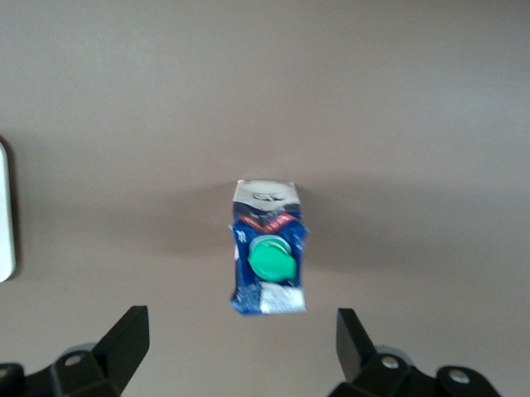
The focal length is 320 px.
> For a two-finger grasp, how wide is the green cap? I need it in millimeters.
Roughly 35 mm
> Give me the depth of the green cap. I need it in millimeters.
Roughly 250 mm
